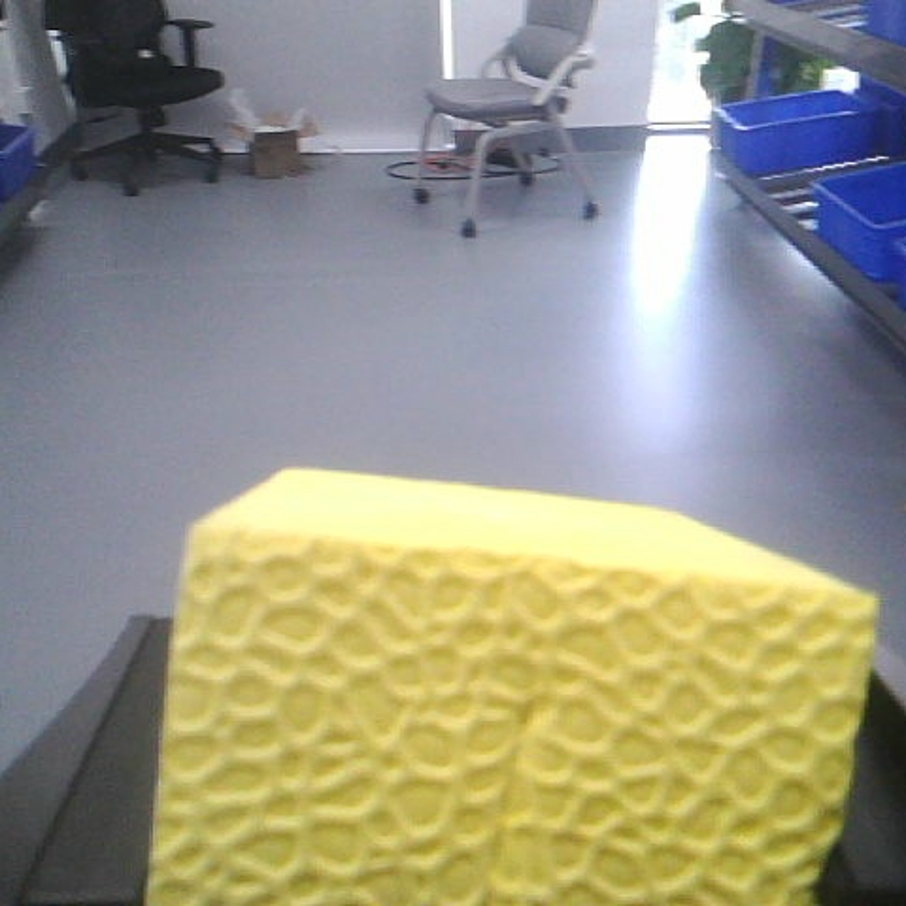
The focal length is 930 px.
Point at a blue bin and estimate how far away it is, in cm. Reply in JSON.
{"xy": [848, 221], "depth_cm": 241.5}
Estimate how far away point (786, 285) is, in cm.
291.2
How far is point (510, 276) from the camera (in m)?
2.996
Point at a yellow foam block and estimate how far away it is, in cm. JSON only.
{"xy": [450, 693], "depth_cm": 7.4}
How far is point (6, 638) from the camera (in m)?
1.607
